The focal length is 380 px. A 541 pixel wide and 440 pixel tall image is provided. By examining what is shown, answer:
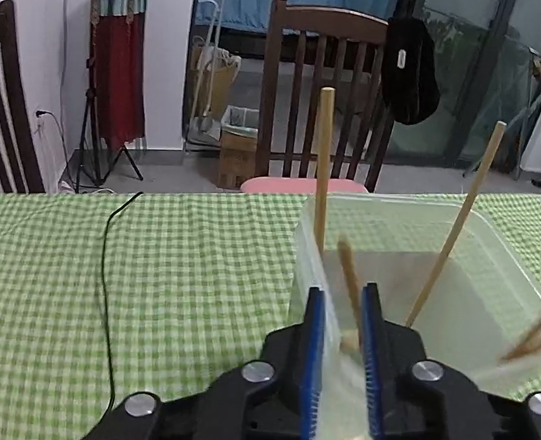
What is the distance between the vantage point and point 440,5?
1.724 m

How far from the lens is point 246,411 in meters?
0.073

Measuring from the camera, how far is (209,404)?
0.075 metres

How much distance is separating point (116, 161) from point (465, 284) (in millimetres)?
1788

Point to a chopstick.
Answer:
(349, 276)

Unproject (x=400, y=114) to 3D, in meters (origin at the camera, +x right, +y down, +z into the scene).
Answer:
(0.358, -0.297, 1.004)

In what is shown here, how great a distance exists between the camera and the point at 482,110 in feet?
7.066

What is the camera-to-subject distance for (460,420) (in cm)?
6.2

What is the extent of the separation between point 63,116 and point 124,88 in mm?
345

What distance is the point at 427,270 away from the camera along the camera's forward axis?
0.271 m

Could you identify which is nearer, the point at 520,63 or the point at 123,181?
the point at 123,181

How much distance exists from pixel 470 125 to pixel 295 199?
2144 millimetres

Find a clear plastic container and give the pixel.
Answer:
[500, 276]

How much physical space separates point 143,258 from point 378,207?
0.282m

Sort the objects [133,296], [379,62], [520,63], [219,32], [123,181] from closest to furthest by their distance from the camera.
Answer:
1. [133,296]
2. [379,62]
3. [123,181]
4. [520,63]
5. [219,32]

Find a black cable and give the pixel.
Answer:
(104,281)

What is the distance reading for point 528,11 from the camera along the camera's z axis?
169.7cm

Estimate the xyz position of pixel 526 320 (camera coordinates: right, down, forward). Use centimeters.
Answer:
(16.6, 7.0, 20.6)

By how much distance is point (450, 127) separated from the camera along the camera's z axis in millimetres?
2244

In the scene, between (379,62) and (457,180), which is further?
(457,180)
